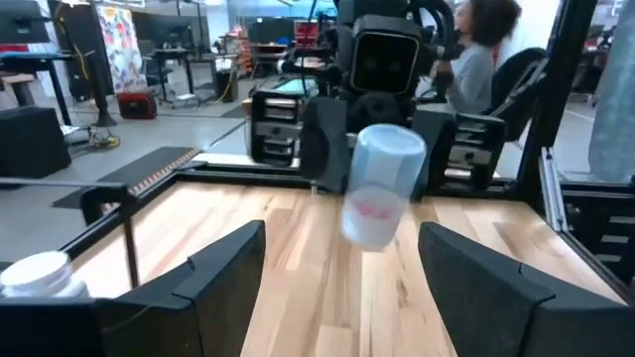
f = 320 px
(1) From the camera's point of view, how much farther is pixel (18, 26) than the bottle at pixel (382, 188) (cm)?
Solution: Around 290.3 cm, I think.
